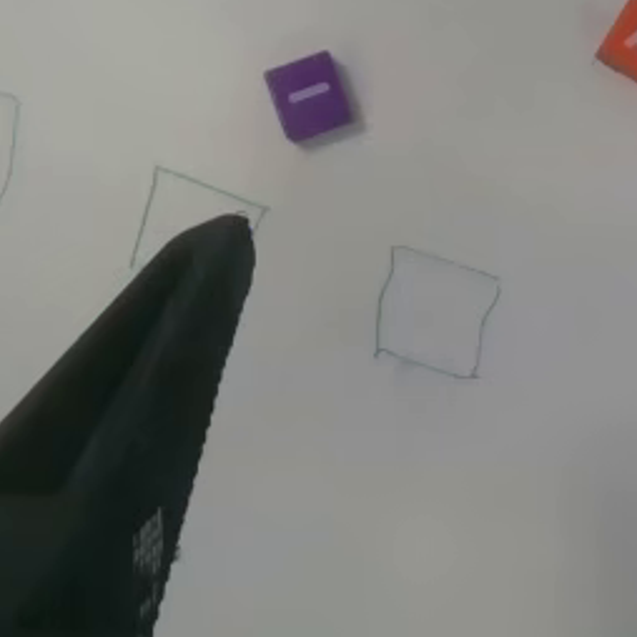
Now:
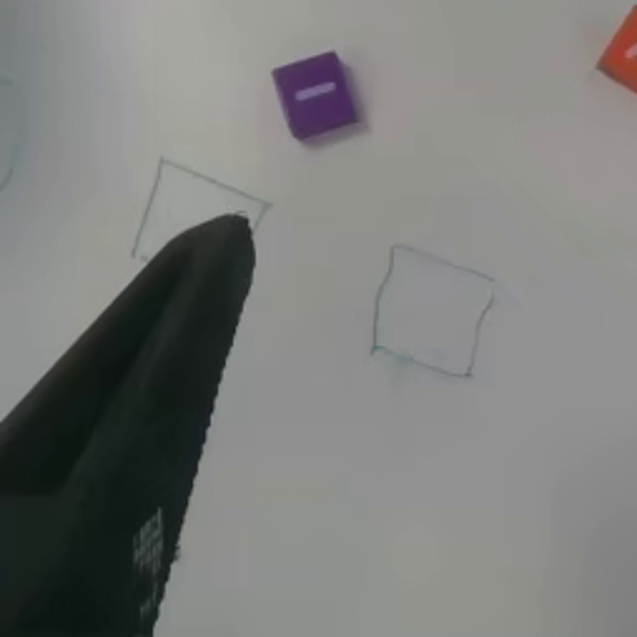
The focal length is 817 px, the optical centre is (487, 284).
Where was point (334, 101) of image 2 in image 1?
[329, 102]
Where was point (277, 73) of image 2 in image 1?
[269, 76]
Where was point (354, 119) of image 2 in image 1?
[351, 119]
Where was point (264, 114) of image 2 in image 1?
[258, 117]
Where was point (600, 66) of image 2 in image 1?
[599, 56]
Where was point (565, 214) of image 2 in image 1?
[567, 209]
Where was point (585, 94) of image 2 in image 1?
[584, 85]
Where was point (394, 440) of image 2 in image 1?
[401, 442]
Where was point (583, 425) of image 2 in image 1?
[590, 422]
